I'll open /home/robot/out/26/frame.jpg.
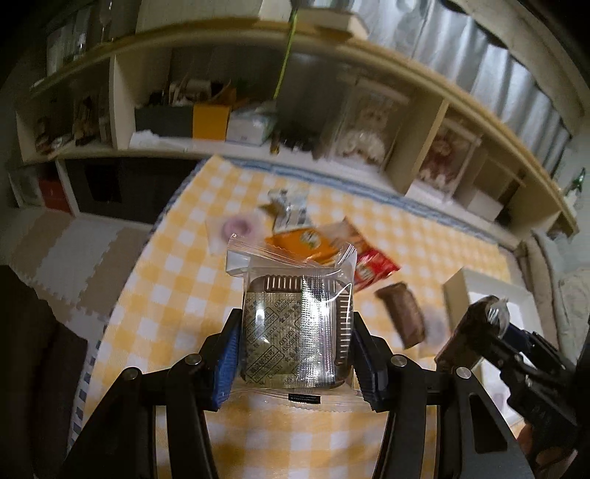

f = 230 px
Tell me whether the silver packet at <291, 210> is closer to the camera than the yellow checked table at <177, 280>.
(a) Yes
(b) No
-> b
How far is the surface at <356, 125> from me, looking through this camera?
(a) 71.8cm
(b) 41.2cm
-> b
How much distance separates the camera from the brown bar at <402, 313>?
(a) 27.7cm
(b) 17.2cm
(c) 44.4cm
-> a
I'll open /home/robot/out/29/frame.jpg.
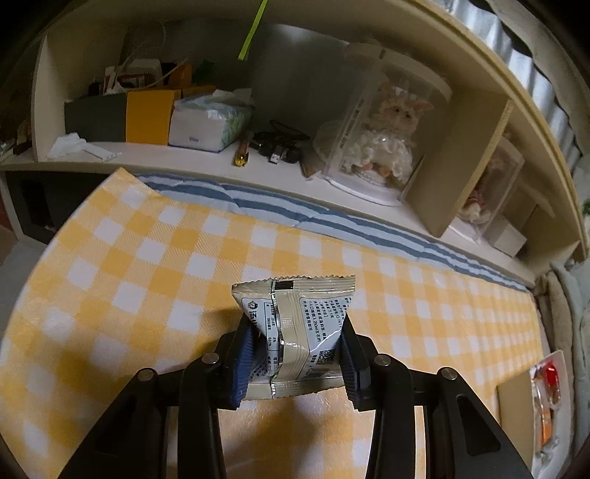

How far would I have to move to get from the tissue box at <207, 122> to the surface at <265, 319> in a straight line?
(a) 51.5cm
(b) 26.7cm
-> b
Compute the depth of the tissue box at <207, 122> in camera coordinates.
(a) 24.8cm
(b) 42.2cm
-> a
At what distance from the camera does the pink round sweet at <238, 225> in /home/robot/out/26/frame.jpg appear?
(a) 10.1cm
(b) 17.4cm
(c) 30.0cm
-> c
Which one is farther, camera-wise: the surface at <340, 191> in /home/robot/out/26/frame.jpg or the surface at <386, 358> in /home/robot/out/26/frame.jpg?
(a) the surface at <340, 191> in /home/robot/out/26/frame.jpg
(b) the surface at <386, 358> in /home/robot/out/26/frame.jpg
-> a
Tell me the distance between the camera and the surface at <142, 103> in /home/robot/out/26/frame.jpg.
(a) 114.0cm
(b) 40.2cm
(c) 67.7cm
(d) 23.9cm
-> b
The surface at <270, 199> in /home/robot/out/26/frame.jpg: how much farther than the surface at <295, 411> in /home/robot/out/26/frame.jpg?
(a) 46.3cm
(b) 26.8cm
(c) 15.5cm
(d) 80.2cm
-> c
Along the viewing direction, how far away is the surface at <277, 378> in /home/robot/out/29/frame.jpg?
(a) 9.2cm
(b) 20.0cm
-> a
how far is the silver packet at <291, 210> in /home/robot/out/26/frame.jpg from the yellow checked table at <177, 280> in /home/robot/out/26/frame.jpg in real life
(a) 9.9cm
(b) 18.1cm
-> b
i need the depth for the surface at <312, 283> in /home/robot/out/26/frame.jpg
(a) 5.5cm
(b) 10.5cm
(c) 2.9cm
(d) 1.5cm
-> b
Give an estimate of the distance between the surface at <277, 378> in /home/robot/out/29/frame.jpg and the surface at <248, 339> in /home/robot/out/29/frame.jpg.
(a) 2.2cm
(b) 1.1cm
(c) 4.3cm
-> a
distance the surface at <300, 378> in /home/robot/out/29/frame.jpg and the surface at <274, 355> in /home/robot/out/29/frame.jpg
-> 1.9cm
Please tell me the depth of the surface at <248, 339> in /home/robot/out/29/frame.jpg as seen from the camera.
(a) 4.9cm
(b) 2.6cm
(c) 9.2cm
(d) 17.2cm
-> c
